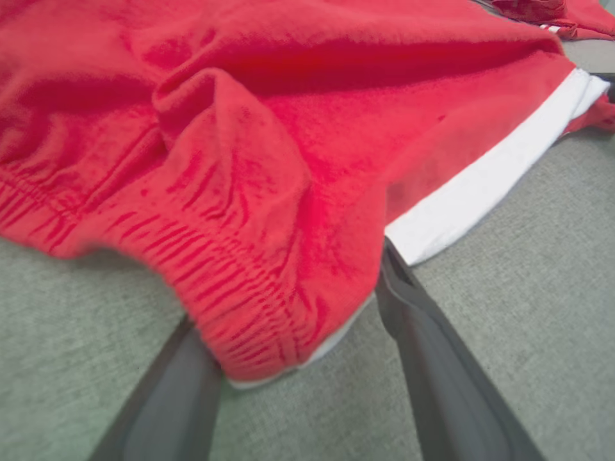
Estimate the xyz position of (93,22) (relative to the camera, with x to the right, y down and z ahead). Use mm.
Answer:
(-87, -85, 125)

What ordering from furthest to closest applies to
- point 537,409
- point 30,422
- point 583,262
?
point 583,262 > point 537,409 > point 30,422

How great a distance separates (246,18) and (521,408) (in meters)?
0.168

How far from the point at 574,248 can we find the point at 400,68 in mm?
120

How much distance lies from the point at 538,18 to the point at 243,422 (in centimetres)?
42.2

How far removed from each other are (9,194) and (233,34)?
89 mm

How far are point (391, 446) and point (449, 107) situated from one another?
0.145m

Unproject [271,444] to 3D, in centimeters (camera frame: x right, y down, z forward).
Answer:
(-1.0, 6.0, 8.9)

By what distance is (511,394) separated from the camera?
104mm

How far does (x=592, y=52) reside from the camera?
0.299m

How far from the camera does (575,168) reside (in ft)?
0.581

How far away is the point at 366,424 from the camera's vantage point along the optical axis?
0.312 feet

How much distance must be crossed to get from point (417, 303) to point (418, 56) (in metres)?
0.123

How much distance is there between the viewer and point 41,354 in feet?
0.298

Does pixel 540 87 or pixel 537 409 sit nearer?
pixel 537 409

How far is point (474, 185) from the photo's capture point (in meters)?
0.127

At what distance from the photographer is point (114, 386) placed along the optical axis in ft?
0.294

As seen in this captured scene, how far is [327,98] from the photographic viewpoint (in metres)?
0.138

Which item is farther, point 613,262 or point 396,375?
point 613,262

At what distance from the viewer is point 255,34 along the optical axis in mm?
112

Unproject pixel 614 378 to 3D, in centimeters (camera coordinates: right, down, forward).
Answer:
(11.9, 5.8, 11.3)

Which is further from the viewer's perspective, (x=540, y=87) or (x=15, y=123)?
(x=540, y=87)

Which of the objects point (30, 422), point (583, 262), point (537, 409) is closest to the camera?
point (30, 422)
